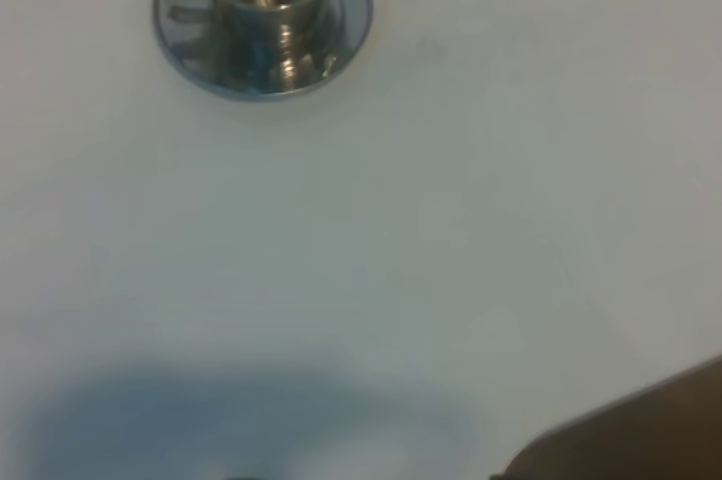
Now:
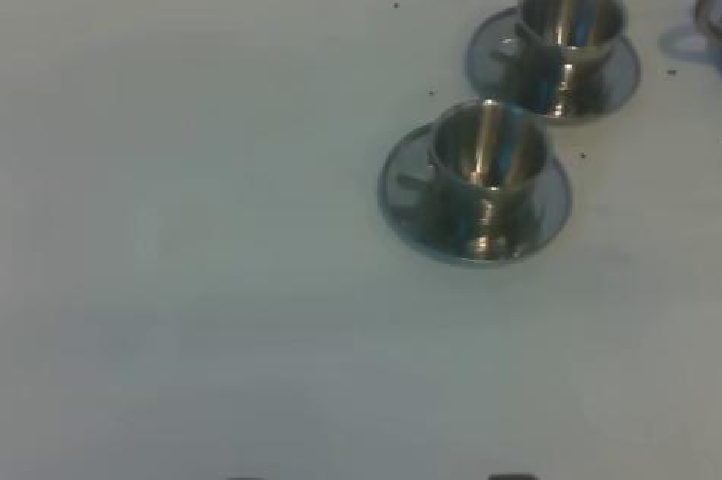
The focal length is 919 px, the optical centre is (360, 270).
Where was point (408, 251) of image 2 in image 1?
[206, 95]
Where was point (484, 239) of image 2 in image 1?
[288, 62]
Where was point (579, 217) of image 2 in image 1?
[388, 11]
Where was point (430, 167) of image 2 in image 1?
out of view
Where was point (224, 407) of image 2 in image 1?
[38, 326]
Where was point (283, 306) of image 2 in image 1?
[77, 193]
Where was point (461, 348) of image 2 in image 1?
[288, 194]
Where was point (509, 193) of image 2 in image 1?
[303, 5]
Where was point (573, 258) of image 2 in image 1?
[390, 62]
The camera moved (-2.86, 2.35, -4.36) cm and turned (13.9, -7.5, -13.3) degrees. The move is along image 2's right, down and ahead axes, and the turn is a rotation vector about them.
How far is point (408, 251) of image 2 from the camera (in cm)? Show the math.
Match in image 1: (206, 95)
Lens distortion: small
Without the rotation = (206, 95) rotated by (-13.9, 7.5, 13.3) degrees = (346, 303)
Disparity in x = 346 - 408 = -62 px
Pixels from centre = 346 - 360 = -14 px
Depth = (focal length * move right - pixels from centre * move ahead) / disparity = (919 * (-2.86) - (-14) * (-4.36)) / (-62) = (-2628.34 - 61.04) / (-62) = -2689.38 / (-62) = 43.4 cm
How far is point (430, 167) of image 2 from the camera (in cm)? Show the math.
Match in image 1: out of view, so can't triangulate
Depth ≈ 42.9 cm
